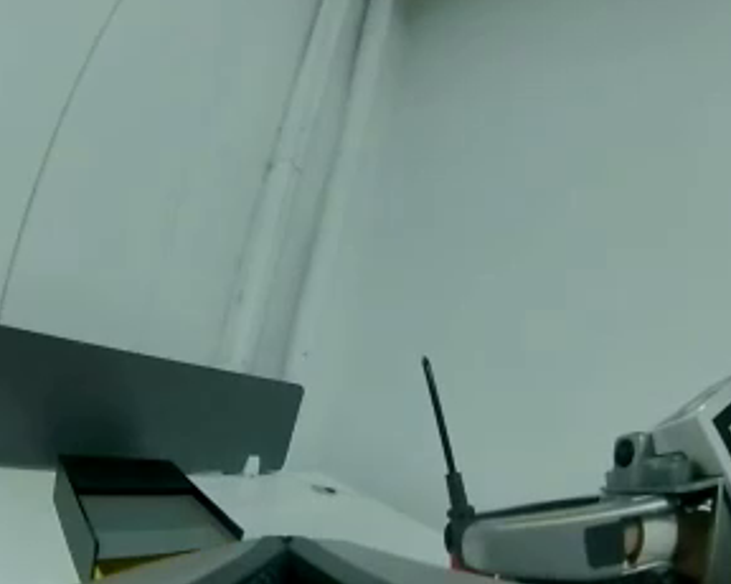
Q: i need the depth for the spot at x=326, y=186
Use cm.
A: 118.0 cm, roughly.
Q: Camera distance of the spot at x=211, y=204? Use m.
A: Approximately 0.886 m.
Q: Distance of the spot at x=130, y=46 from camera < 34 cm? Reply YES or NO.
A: NO
